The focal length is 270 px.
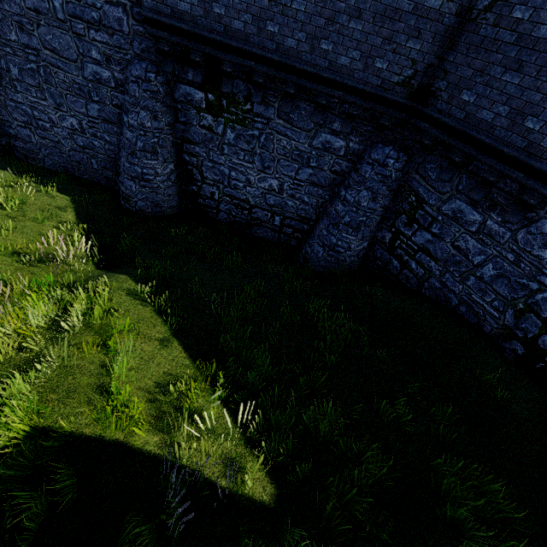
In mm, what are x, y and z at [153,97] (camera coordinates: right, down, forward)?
(-3979, -5820, 9062)

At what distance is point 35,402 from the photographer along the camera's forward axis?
13.6 feet

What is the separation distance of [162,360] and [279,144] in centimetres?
788

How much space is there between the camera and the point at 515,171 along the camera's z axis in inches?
248

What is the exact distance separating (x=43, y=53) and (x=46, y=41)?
19.1 inches

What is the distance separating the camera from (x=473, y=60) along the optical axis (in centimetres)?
637

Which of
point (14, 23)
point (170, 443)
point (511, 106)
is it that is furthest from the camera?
point (14, 23)

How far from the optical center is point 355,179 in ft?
29.8

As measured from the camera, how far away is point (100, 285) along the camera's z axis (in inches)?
276

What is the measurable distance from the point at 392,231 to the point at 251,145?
5903mm

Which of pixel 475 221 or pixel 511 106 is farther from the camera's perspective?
pixel 475 221

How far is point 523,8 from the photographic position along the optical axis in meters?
5.52

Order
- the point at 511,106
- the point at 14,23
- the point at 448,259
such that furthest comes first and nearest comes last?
1. the point at 14,23
2. the point at 448,259
3. the point at 511,106

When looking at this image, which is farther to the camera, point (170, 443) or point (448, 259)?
point (448, 259)

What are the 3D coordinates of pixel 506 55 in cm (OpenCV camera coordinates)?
(501, -468, 589)

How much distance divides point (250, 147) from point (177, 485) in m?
9.74

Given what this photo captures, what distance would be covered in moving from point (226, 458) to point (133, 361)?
94.6 inches

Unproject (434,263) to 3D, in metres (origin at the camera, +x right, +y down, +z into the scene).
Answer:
(5.13, -0.31, 8.70)

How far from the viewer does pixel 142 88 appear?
8898 millimetres

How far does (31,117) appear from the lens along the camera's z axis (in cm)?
1124

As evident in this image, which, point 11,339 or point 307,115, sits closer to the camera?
point 11,339

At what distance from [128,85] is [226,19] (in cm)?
394

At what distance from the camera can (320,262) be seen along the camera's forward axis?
10.3 meters
